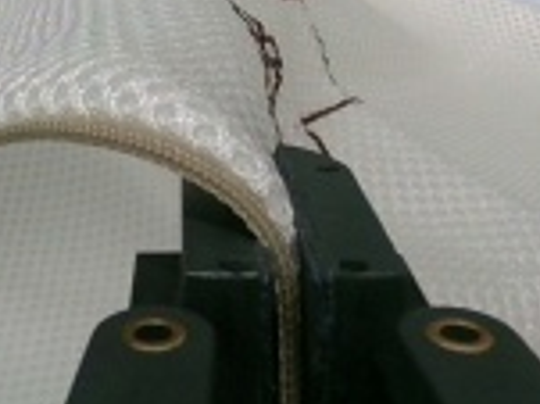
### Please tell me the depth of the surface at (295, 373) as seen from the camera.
0.086m

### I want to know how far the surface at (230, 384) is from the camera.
0.079m

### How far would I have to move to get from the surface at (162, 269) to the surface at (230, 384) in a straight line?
0.017m

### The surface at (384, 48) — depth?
0.311m

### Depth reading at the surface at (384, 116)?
0.278m

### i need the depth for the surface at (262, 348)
0.081m

